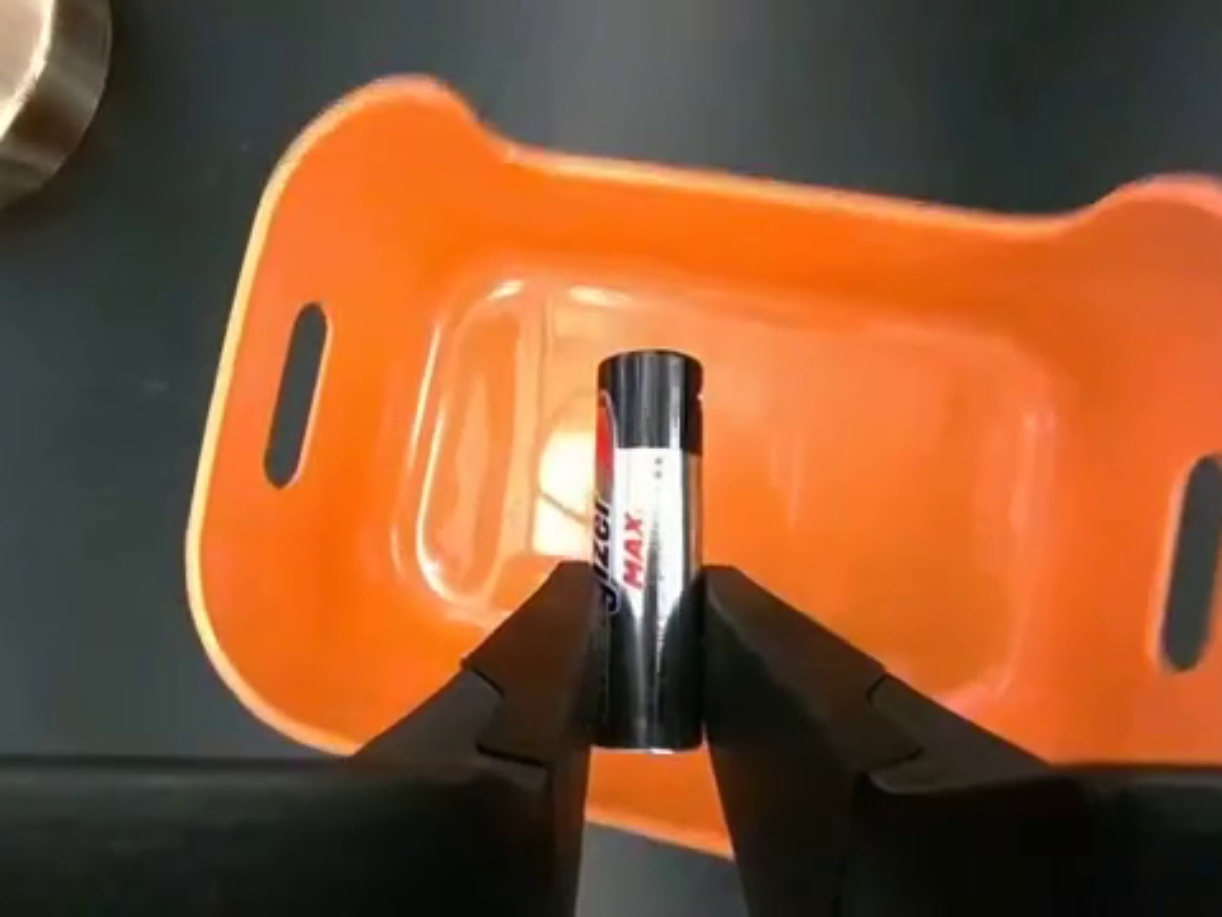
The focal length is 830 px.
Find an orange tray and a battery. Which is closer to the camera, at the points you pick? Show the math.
Orange tray: at (986, 370), depth ≈ 16.5 cm
Battery: at (647, 431), depth ≈ 9.6 cm
Comparison: 9.6 < 16.5
Closer: battery
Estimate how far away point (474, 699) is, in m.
0.070
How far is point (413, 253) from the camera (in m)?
0.165
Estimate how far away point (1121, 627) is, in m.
0.141
